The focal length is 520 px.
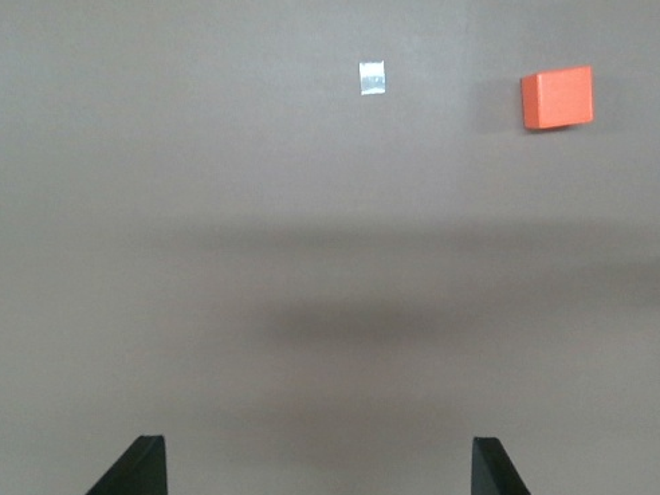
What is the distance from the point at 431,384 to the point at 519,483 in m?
0.481

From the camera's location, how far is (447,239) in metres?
0.547

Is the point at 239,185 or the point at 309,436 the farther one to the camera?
the point at 309,436

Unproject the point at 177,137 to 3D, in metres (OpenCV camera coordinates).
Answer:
(-0.156, -0.113, 0.540)

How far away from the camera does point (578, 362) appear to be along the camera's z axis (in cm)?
56.8

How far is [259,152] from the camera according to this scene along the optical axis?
539 mm

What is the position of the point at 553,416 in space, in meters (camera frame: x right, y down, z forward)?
(0.258, 0.195, 0.584)

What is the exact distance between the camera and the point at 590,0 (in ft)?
1.591

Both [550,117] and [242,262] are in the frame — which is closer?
[550,117]

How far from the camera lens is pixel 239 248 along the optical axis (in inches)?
22.18

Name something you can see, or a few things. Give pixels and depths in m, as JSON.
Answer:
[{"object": "small white tag", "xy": [373, 78], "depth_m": 0.515}]

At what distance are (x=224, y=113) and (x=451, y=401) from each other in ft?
1.317

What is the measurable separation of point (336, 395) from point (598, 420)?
30.5cm

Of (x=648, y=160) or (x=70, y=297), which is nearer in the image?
(x=648, y=160)

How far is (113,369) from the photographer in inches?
23.86

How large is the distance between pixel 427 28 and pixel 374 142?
0.393 feet

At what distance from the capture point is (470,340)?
570mm

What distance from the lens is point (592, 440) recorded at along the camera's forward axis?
23.13 inches
